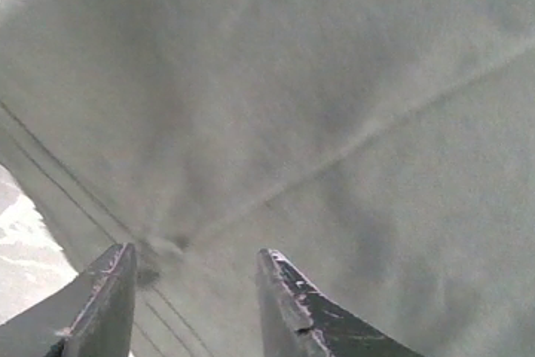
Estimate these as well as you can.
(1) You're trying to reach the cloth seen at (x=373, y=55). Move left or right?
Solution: Right.
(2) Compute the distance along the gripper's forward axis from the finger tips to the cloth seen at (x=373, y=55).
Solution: 8.0 centimetres.
